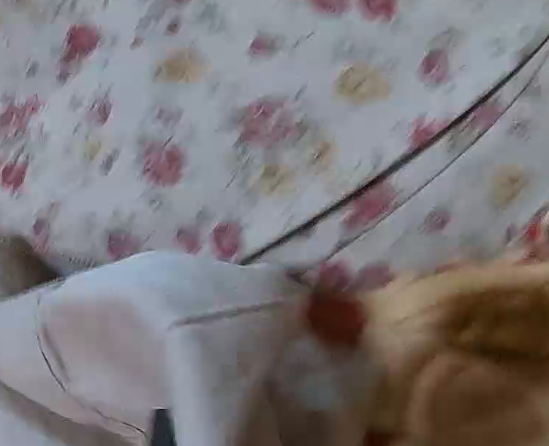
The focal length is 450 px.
The camera is separated from the spot at pixel [131, 187] by 26 cm.
Between the spot at pixel [414, 31] and the spot at pixel [449, 85], the distance is 3 cm.
In this photo, of the spot at pixel [428, 61] and the spot at pixel [17, 189], the one closer to the camera is the spot at pixel [428, 61].
The spot at pixel [414, 31] sits 23 cm from the camera.
Between the spot at pixel [428, 61] and the spot at pixel [131, 187], the distance is 19 cm.
The vector from the spot at pixel [140, 98] to the spot at pixel [6, 14] has a length of 13 cm.
